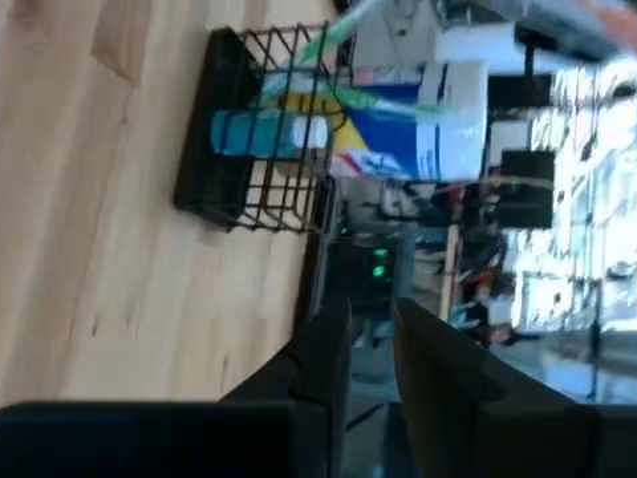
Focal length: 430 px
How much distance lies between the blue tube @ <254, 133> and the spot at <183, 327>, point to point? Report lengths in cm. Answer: I get 16.7 cm.
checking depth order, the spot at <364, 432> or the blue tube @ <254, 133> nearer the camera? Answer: The blue tube @ <254, 133>.
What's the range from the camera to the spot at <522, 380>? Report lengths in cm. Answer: Depth: 6.4 cm.
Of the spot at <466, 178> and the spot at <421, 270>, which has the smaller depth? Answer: The spot at <466, 178> is the nearer one.
